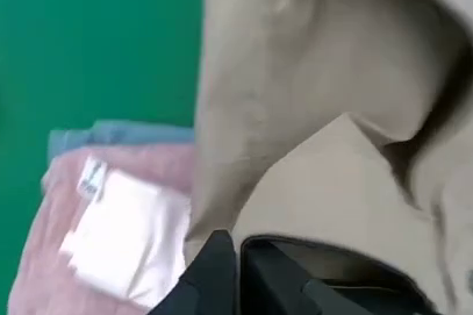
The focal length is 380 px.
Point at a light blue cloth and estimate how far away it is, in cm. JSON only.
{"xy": [113, 131], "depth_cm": 45.9}
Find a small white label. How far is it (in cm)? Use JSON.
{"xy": [94, 184], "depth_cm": 40.2}
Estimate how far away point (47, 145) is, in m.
0.476
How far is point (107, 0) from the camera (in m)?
0.500
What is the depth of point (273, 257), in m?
0.086
